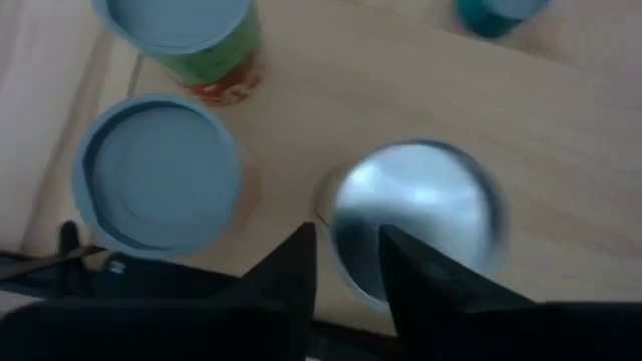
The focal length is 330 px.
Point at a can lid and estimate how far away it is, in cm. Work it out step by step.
Location: (158, 168)
Edges: (78, 153), (237, 201)
Size in pixels = sqrt((237 - 78)**2 + (201 - 153)**2) = 166 px
True size ~ 6.1 cm
Depth = focal length * true size / size in pixels = 330 * 6.1 / 166 = 12.1 cm
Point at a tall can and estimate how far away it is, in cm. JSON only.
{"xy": [199, 35], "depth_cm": 13.1}
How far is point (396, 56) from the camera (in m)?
0.227
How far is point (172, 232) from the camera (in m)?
0.130
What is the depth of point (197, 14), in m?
0.130
